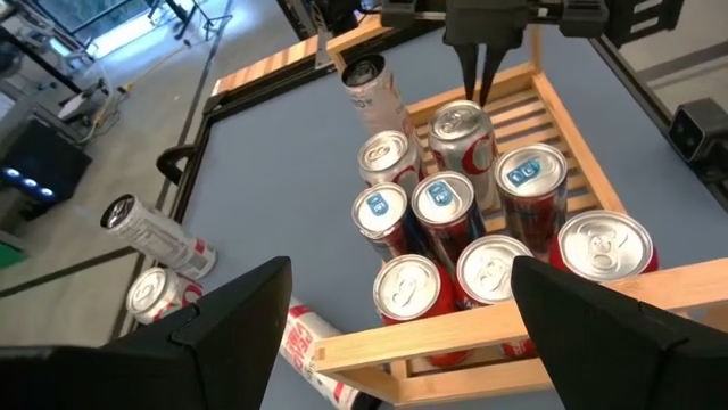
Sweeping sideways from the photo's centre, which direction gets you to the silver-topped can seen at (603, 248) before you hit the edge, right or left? right
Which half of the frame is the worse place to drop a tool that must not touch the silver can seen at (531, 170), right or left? right
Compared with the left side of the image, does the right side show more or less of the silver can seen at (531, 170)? more
